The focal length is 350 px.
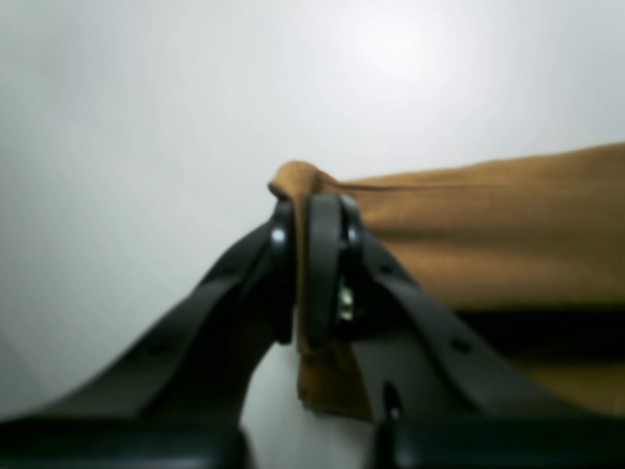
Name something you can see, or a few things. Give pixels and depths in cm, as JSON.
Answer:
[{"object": "long tan-brown cotton T-shirt", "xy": [538, 228], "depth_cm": 13.7}]

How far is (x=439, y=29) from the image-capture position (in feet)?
0.554

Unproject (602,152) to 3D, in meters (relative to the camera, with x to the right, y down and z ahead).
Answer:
(0.117, -0.033, 0.141)

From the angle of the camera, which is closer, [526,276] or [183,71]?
[526,276]

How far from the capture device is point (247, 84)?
196mm

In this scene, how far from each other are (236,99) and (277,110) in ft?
0.083

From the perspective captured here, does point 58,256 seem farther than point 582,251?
Yes

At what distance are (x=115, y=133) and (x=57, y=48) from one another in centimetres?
7.7

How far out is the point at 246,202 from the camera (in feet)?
0.642

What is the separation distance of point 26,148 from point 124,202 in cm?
9.0

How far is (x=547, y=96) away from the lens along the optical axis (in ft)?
0.510

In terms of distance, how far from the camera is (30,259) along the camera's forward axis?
0.776 feet

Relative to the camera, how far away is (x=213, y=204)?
0.201 m

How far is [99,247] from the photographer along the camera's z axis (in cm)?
22.2

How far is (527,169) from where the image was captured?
0.148 meters

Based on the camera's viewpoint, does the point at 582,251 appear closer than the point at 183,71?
Yes

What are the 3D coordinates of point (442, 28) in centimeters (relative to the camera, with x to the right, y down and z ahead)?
(6.2, -9.8, 16.9)

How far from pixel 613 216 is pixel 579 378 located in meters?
0.063
